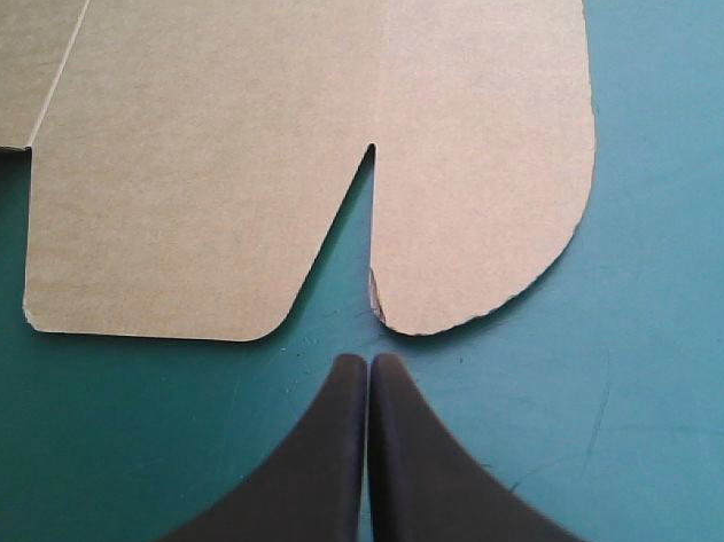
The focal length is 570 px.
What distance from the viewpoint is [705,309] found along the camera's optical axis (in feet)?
0.718

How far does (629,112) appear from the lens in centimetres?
25.5

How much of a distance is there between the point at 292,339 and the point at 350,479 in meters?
0.160

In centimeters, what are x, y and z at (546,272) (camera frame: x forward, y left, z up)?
(23.4, -7.6, 0.0)

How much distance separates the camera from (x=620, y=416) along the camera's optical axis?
209 mm

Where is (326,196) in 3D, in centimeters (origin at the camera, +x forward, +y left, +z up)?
(25.0, 1.6, 3.3)

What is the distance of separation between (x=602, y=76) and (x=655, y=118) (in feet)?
0.104

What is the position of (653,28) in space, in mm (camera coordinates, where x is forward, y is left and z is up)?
(271, -140, 117)

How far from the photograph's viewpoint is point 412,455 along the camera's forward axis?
0.082 metres

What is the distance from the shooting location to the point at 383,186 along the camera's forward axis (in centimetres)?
25.0

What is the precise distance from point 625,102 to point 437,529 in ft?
0.811

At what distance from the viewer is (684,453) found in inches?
7.95

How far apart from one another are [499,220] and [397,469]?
0.176 m

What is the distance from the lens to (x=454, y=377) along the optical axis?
22.1 centimetres

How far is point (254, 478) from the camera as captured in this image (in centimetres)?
7.5

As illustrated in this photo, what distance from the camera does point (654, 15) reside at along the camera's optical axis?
27.3 cm

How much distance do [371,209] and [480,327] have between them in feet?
0.228

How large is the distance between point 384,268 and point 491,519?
17.3 cm
